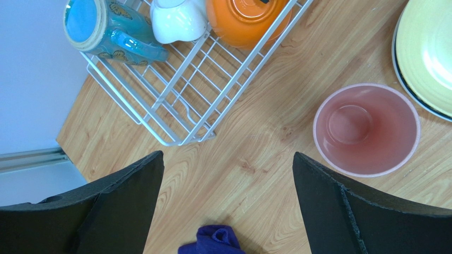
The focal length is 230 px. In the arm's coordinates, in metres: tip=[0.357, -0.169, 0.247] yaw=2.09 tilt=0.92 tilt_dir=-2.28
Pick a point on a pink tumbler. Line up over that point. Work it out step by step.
Pink tumbler: at (366, 120)
Where the gripper would land: (290, 138)
Gap right in the picture: about 0.105 m
Gap up in the picture: about 0.029 m
Picture right, in the arm's axes = (cos(yaw), sin(yaw)) = (cos(2.09), sin(2.09)) = (-0.496, 0.868)
Picture up, in the arm's axes = (-sin(yaw), cos(yaw)) = (-0.868, -0.496)
Move = gap right * picture right + gap up * picture up = 0.105 * (-0.496, 0.868) + 0.029 * (-0.868, -0.496) = (-0.077, 0.077) m
New position = tip + move = (0.357, -0.169) + (-0.077, 0.077) = (0.280, -0.092) m
Length of the move = sqrt((-0.077)^2 + 0.077^2) = 0.109 m
Lined up before moving (within 0.02 m)? 0.109 >= 0.02, so no
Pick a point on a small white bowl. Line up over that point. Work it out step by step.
Small white bowl: at (178, 15)
Where the gripper would land: (290, 138)
Gap right in the picture: about -0.129 m
Gap up in the picture: about 0.168 m
Picture right, in the arm's axes = (cos(yaw), sin(yaw)) = (cos(2.09), sin(2.09)) = (-0.496, 0.868)
Picture up, in the arm's axes = (-sin(yaw), cos(yaw)) = (-0.868, -0.496)
Move = gap right * picture right + gap up * picture up = -0.129 * (-0.496, 0.868) + 0.168 * (-0.868, -0.496) = (-0.082, -0.195) m
New position = tip + move = (0.357, -0.169) + (-0.082, -0.195) = (0.275, -0.364) m
Length of the move = sqrt((-0.082)^2 + (-0.195)^2) = 0.212 m
Lined up before moving (within 0.02 m)? 0.212 >= 0.02, so no
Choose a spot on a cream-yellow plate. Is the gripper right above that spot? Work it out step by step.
Cream-yellow plate: at (424, 32)
Where the gripper would land: (290, 138)
Gap right in the picture: about 0.163 m
Gap up in the picture: about 0.135 m
Picture right, in the arm's axes = (cos(yaw), sin(yaw)) = (cos(2.09), sin(2.09)) = (-0.496, 0.868)
Picture up, in the arm's axes = (-sin(yaw), cos(yaw)) = (-0.868, -0.496)
Move = gap right * picture right + gap up * picture up = 0.163 * (-0.496, 0.868) + 0.135 * (-0.868, -0.496) = (-0.198, 0.075) m
New position = tip + move = (0.357, -0.169) + (-0.198, 0.075) = (0.159, -0.094) m
Length of the move = sqrt((-0.198)^2 + 0.075^2) = 0.212 m
Lined up (within 0.02 m)? 0.212 >= 0.02, so no
